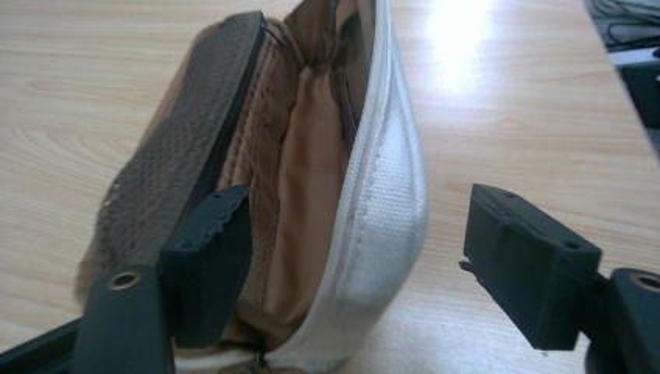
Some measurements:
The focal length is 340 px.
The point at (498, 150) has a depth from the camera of 207 millimetres.
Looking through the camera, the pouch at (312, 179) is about 199 millimetres away.
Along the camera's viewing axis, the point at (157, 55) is 312 millimetres out.
